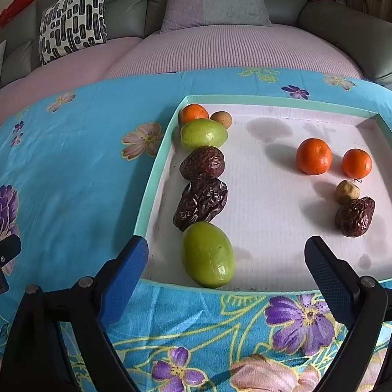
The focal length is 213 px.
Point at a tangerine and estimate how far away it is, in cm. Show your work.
Position in the image: (193, 113)
Edge pixels: (178, 117), (205, 109)
Apparent size = √((205 - 178)² + (117 - 109)²) = 28 px
True size ≈ 3.4 cm
Depth = focal length × true size / apparent size = 213 × 3.4 / 28 = 25.9 cm
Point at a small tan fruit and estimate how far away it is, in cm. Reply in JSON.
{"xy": [347, 192], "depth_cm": 18.1}
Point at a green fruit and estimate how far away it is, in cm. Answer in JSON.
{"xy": [202, 133], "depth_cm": 21.8}
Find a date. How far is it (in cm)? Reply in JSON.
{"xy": [354, 216], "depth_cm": 15.5}
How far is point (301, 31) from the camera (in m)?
0.598
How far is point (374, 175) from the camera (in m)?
0.217
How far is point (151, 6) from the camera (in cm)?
69.4
